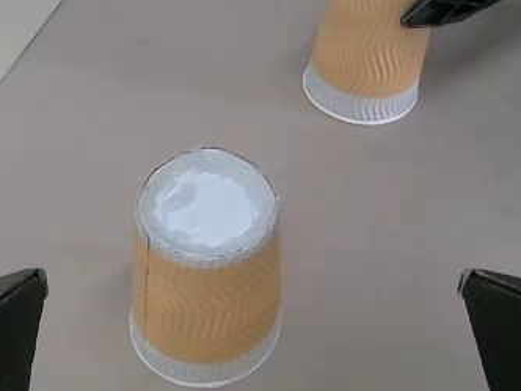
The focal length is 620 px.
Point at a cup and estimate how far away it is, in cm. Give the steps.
Position in the image: (361, 76)
Edges: (325, 17), (427, 42)
Size in pixels = √((427 - 325)² + (42 - 17)²) = 105 px
Physical size ≈ 5.9 cm
Distance = focal length · physical size / size in pixels = 620 · 5.9 / 105 = 34.8 cm
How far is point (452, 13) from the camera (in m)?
0.325
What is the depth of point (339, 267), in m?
0.304
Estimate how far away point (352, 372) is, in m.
0.269
